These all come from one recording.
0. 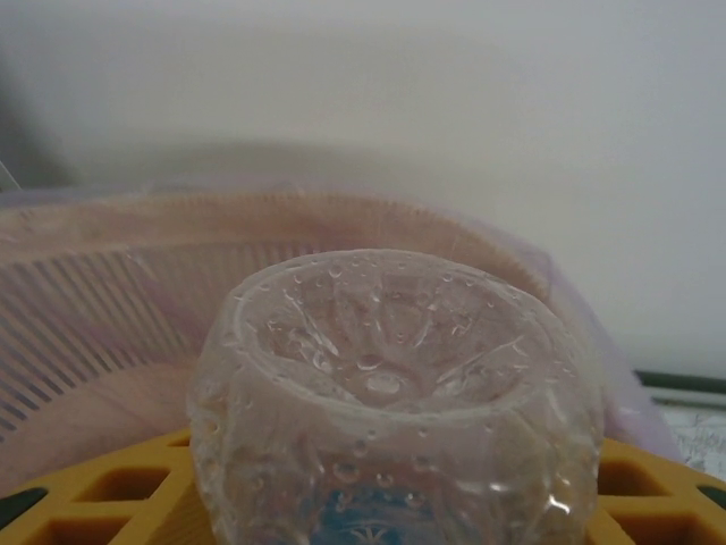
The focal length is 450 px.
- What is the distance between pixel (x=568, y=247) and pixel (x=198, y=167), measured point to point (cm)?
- ~28.7 cm.
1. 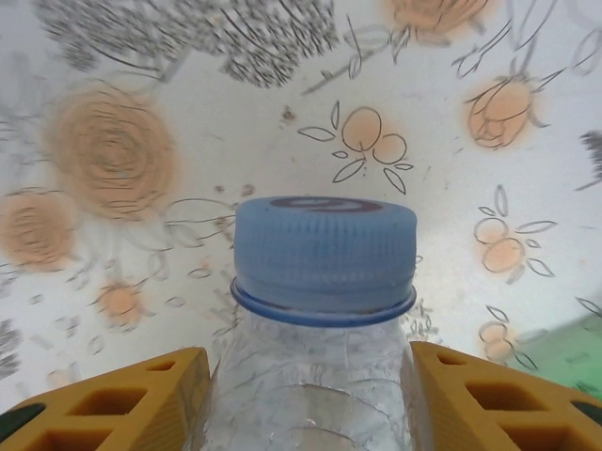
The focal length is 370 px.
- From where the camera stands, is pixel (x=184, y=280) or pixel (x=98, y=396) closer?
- Pixel (x=98, y=396).
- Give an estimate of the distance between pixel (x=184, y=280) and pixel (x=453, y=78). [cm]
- ~10.6 cm.
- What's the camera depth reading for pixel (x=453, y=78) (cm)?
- ~10.2 cm.
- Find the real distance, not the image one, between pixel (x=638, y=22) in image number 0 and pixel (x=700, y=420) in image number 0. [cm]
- ~38.3 cm.
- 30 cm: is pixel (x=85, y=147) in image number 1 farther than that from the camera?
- No.
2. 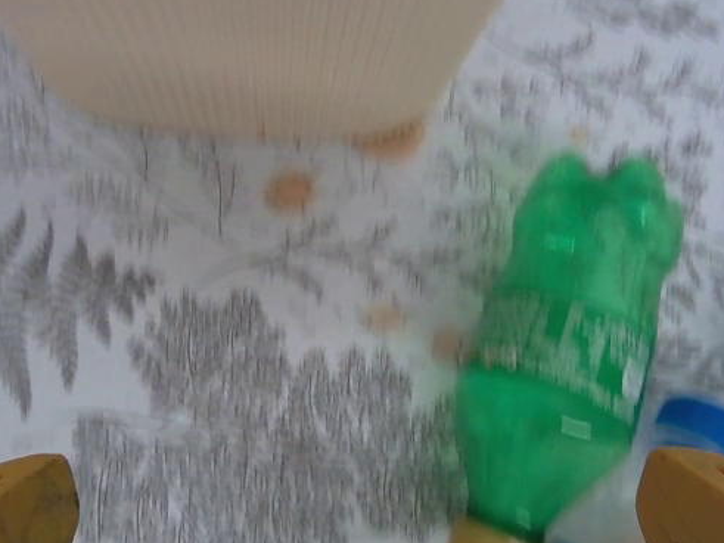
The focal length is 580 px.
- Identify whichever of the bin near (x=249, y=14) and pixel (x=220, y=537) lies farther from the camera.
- Pixel (x=220, y=537).
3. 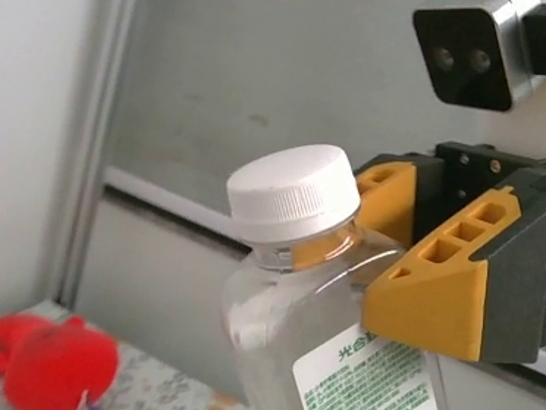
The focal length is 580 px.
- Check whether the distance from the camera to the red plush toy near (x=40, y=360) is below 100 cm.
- Yes.
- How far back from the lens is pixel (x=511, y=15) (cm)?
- ~19.4 cm.
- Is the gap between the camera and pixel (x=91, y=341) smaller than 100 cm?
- Yes.
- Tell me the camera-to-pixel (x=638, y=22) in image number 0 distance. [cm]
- ~21.7 cm.
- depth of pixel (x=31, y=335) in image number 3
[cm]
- ~67.0 cm.
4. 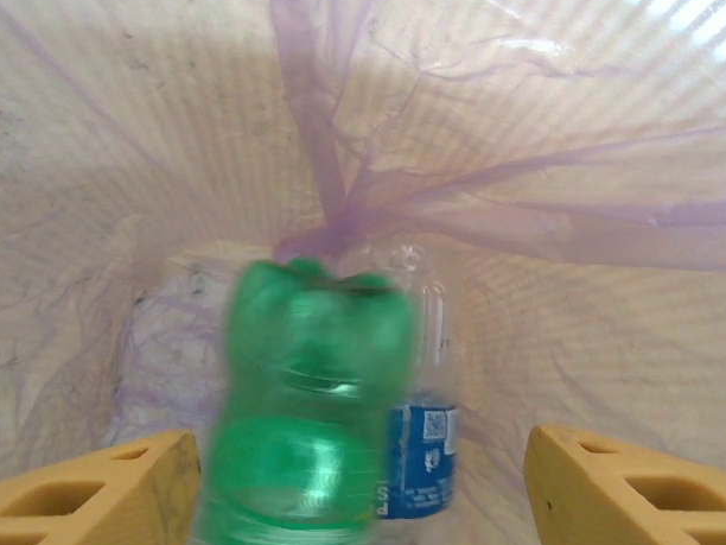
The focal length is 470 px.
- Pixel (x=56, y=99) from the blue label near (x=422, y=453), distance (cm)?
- ~17.2 cm.
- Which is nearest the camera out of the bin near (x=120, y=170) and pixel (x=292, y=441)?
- Pixel (x=292, y=441).
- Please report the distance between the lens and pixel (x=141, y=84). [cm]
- ~12.9 cm.
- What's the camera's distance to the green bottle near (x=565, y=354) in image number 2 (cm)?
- ~18.5 cm.
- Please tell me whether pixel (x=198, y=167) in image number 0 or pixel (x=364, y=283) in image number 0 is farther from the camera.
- Pixel (x=198, y=167) in image number 0.
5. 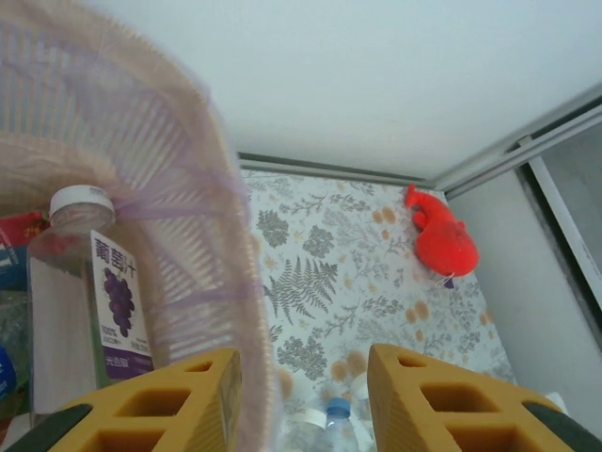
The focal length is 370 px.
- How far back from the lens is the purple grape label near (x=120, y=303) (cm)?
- ~22.7 cm.
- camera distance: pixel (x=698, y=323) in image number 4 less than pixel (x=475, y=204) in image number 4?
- Yes.
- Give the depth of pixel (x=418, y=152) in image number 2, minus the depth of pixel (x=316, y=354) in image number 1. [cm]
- 20.1 cm.
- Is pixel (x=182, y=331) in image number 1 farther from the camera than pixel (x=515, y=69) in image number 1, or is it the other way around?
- Pixel (x=182, y=331) in image number 1.
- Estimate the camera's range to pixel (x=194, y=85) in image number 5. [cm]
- ~18.7 cm.
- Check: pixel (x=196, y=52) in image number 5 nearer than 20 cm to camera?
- No.
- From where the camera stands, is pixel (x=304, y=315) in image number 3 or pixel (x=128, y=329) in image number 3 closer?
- Pixel (x=304, y=315) in image number 3.
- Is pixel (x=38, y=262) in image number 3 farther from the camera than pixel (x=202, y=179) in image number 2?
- Yes.
